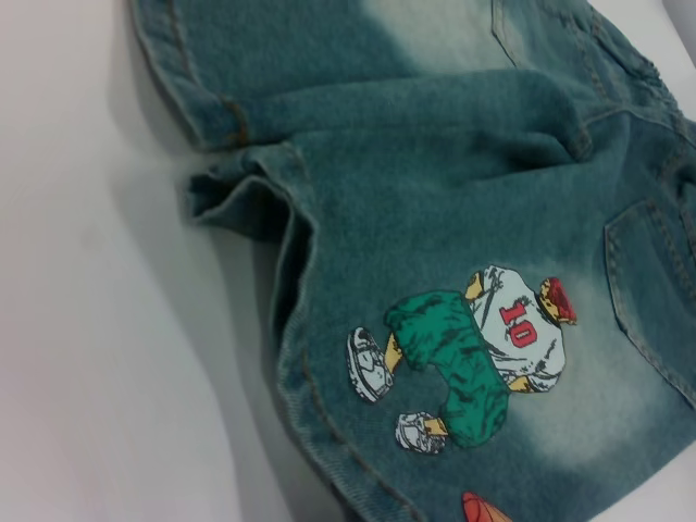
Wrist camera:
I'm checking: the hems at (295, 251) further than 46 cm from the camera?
No
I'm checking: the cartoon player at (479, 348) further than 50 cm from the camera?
No
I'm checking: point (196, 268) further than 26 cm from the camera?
No
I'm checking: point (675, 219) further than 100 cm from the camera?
No
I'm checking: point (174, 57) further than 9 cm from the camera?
Yes
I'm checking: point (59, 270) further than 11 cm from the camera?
Yes
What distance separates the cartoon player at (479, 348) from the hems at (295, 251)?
10.3 cm
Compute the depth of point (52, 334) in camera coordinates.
15.8 cm
